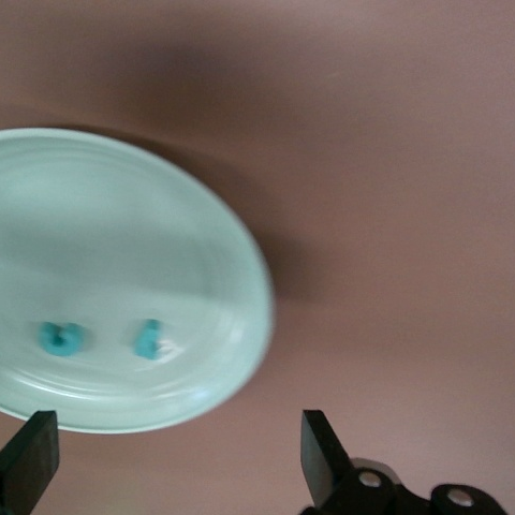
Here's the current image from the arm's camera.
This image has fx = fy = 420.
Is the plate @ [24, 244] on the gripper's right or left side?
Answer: left
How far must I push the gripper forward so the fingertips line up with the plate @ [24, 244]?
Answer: 5.7 cm
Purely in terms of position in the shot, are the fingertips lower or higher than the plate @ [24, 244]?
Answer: lower
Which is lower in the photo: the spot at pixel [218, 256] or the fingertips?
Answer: the fingertips
